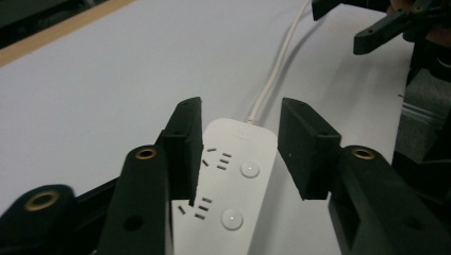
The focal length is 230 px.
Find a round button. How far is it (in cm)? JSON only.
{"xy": [232, 216], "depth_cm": 16.5}
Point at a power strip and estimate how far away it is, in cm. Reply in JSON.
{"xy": [215, 225], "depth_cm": 16.2}
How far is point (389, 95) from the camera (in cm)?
28.1
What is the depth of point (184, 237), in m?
0.158
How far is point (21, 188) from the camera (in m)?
0.217
